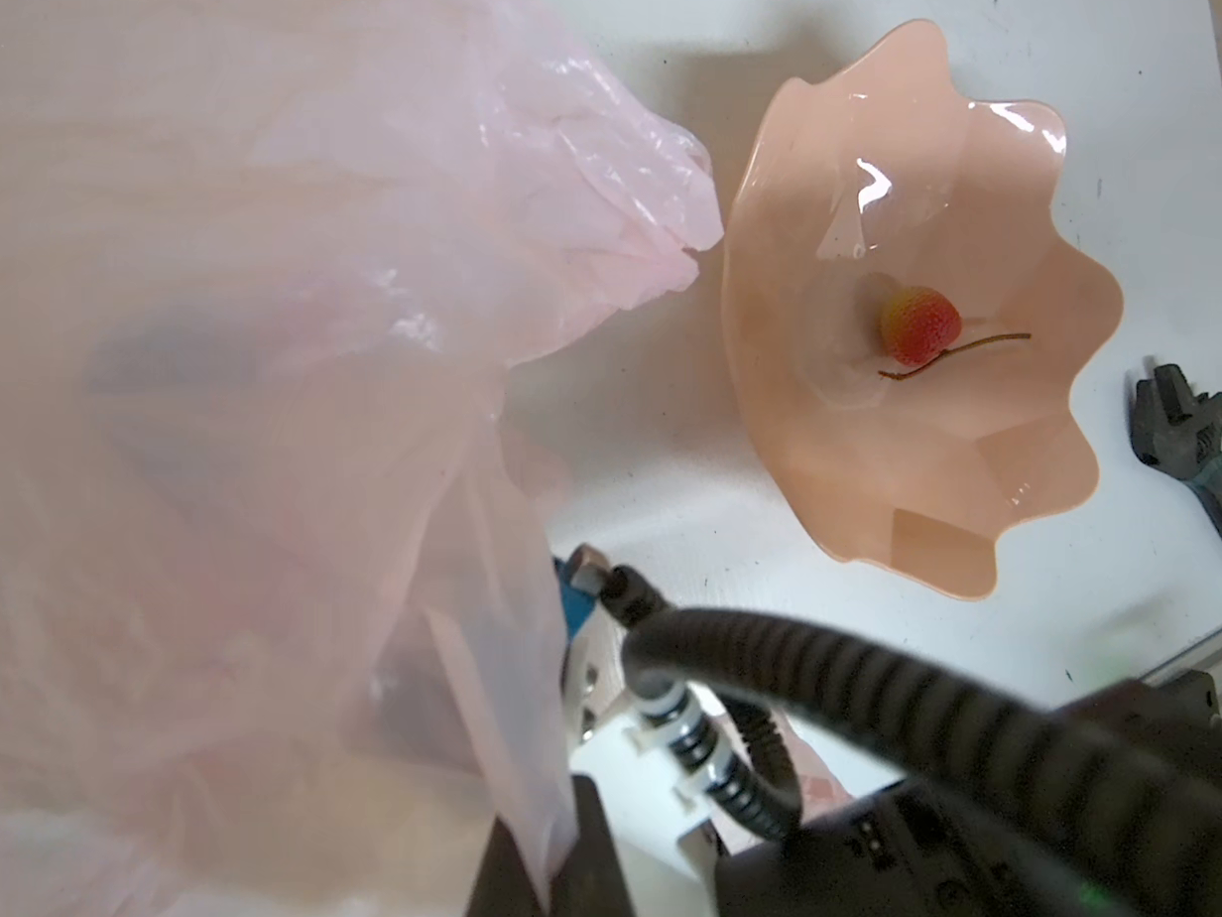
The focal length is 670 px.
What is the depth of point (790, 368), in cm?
35.0
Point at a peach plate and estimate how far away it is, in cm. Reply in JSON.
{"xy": [898, 183], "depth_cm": 36.7}
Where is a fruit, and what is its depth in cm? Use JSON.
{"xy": [917, 316], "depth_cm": 35.5}
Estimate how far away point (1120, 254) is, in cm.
45.8
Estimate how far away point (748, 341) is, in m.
0.34
